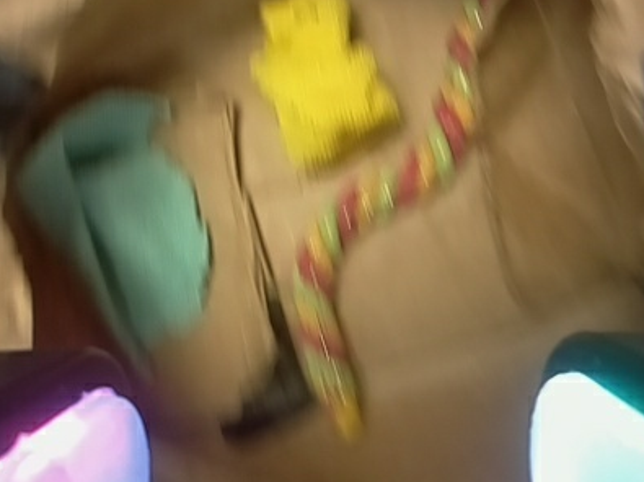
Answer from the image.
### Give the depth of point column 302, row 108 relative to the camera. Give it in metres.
0.208 m.

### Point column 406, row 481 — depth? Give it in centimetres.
24.5 cm.

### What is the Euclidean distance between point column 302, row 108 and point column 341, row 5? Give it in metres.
0.046 m.

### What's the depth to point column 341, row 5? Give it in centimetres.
21.0 cm.

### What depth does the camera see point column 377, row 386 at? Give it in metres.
0.244 m.

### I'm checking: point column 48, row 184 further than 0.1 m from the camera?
Yes.

